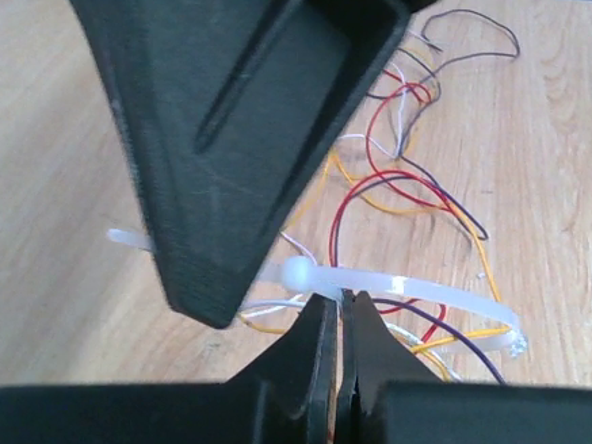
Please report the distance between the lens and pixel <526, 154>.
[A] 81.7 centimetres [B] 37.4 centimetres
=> B
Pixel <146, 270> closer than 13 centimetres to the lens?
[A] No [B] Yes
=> A
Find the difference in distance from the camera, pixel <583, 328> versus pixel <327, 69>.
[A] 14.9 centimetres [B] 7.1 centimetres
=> A
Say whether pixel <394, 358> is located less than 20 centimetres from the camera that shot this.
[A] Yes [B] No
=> A
